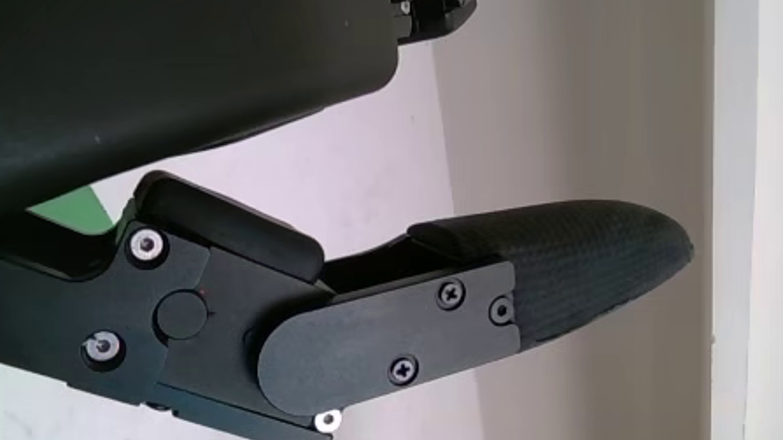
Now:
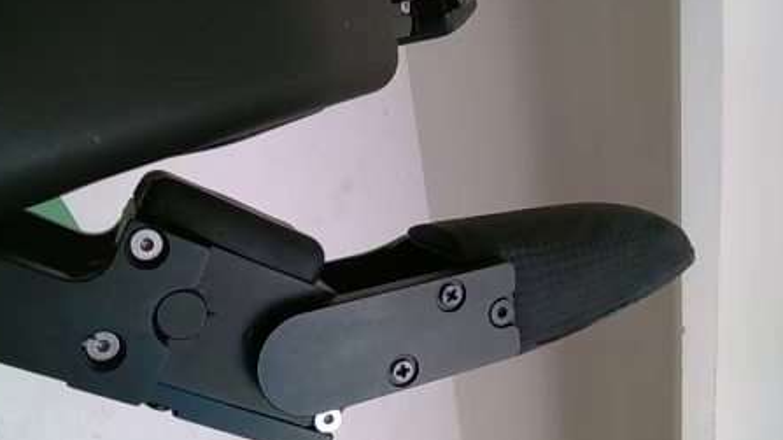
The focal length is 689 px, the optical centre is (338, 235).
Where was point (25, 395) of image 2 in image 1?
[58, 397]
